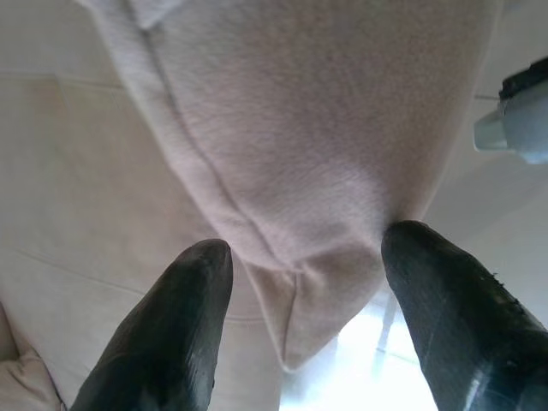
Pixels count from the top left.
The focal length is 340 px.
Q1. How far is pixel x=249, y=211 from me, looking through this camera, in cm? Don't use digits.
A1. ten centimetres

Q2. How far is pixel x=417, y=130 from me, looking through this camera, in cm? Don't use digits.
A2. nine centimetres

Q3. How far is pixel x=89, y=288 from me, looking through this camera, in cm? Don't use digits.
A3. fifty-two centimetres

Q4. How far is pixel x=392, y=174 from me, looking through this camera, in cm? Don't use digits.
A4. nine centimetres

Q5. How far is pixel x=77, y=251 from me, looking through this camera, in cm? Don't use digits.
A5. forty-nine centimetres

Q6. How far is pixel x=233, y=57 from me, looking through this camera, in cm? Don't use digits.
A6. seven centimetres

Q7. In this picture, how far from the camera is pixel x=207, y=92, in cm? Don't use digits.
A7. seven centimetres

Q8. Give me the direct distance from pixel x=233, y=57 to pixel x=417, y=130. I need it in cm. Don't use digits.
A8. five centimetres

